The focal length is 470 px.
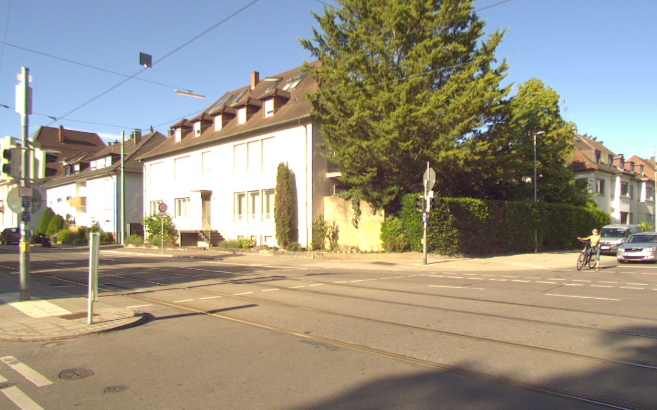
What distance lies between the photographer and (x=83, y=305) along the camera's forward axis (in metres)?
9.15

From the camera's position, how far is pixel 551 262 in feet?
72.9

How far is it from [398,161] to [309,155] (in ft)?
22.9

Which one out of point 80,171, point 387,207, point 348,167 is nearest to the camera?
point 348,167

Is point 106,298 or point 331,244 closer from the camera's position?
point 106,298

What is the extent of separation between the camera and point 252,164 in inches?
1193

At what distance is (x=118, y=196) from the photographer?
46.7 metres

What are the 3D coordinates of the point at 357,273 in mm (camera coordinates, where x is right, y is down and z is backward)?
(1051, 2383, -16466)

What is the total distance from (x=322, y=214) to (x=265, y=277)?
1106 cm

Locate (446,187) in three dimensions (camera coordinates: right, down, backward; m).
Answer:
(6.06, -0.85, -23.78)

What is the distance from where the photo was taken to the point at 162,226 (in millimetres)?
36597

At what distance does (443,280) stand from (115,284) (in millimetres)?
9479

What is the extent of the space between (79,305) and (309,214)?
17.5 metres

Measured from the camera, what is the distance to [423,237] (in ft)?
70.9

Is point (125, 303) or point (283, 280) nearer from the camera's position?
point (125, 303)

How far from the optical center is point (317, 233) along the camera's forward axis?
26283 mm

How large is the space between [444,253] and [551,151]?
18.4 metres

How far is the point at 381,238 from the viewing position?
76.2ft

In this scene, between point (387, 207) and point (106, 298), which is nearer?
point (106, 298)

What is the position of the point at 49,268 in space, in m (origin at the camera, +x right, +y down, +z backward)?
(-11.18, 2.50, -19.11)

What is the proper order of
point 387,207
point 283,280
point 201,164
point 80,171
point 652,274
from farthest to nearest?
point 80,171
point 201,164
point 387,207
point 652,274
point 283,280

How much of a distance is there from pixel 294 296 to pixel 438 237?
42.2 feet

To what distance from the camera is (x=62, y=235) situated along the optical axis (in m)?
52.0
